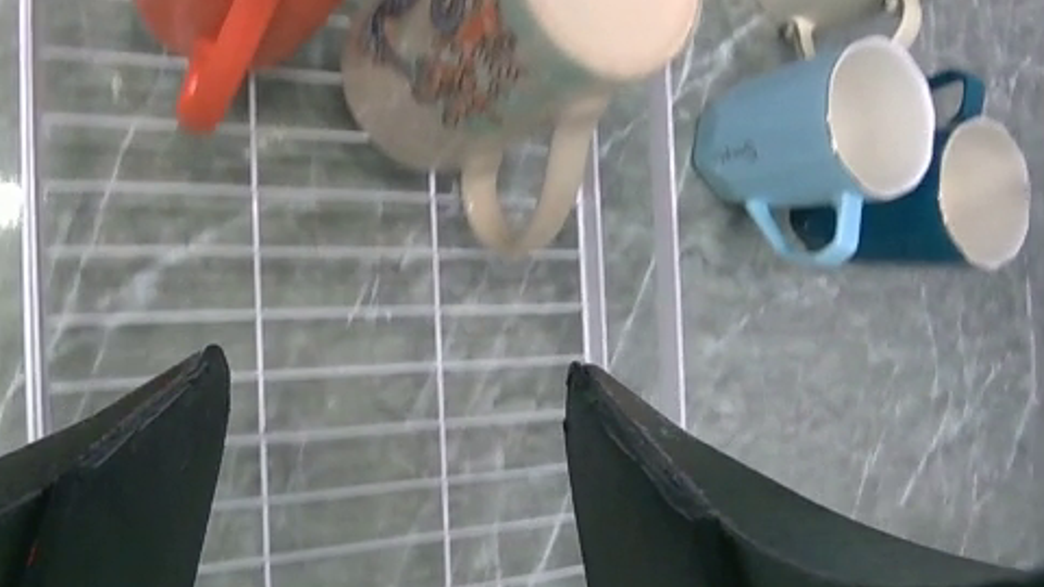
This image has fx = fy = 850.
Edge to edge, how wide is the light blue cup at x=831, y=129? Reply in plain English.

About 116mm, judging by the image.

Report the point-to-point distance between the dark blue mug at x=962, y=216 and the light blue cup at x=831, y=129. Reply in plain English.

I'd say 120mm.

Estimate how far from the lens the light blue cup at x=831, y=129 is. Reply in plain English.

The camera is 419mm from the light blue cup at x=831, y=129.

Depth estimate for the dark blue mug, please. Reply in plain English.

About 473mm.

